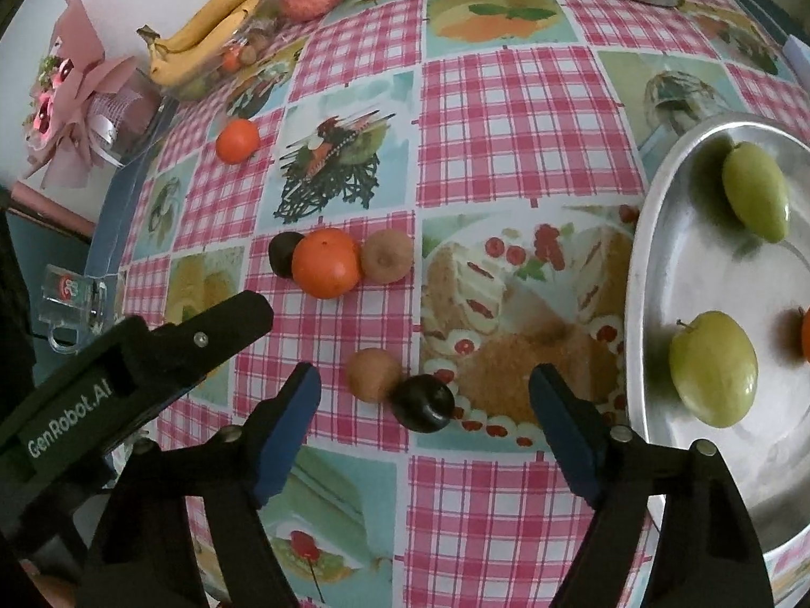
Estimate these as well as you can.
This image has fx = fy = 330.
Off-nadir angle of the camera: 23°
